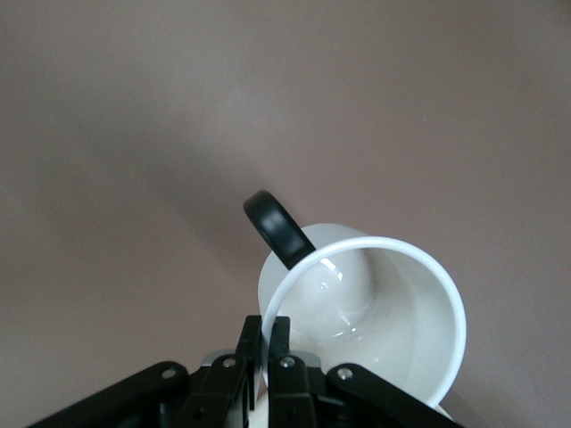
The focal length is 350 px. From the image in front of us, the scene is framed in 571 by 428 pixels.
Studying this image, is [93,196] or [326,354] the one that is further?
[93,196]

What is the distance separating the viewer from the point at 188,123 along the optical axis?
1.358ft

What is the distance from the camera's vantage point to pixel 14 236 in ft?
1.383

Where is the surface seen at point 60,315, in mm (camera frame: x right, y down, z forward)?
(-273, 116, 409)

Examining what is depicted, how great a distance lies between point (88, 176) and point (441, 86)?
431mm

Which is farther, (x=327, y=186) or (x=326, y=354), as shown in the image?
(x=327, y=186)

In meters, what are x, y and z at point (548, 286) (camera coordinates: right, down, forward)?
(0.278, 0.074, 0.367)

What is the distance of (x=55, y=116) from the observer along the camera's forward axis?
16.88 inches

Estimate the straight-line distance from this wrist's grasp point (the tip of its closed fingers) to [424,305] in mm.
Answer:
81

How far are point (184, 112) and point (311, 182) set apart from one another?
176 millimetres

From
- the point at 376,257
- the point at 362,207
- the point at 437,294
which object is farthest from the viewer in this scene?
the point at 362,207

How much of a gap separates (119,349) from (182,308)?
0.294ft

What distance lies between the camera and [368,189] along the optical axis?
0.391 m

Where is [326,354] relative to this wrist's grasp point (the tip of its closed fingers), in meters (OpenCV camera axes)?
(0.034, 0.024, 0.055)

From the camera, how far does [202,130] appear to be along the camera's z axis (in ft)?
1.351

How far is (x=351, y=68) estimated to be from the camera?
40.3 cm

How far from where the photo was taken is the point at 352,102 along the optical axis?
0.399 m

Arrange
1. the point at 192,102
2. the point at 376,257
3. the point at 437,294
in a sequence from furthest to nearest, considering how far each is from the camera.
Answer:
the point at 192,102 → the point at 376,257 → the point at 437,294

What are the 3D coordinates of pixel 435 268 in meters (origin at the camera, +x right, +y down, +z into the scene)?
(0.062, 0.021, 0.144)

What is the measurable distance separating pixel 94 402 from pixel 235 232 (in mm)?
305

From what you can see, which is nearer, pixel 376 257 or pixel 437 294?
pixel 437 294

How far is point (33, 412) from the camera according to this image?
0.403 m

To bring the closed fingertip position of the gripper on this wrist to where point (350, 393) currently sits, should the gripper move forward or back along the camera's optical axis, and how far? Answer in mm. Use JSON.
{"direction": "back", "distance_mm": 63}

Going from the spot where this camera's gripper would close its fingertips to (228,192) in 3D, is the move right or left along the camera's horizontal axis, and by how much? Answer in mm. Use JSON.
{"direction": "left", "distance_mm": 59}

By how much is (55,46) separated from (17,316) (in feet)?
1.111

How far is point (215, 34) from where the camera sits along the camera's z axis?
0.420 metres

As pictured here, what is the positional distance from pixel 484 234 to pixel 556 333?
0.411 feet
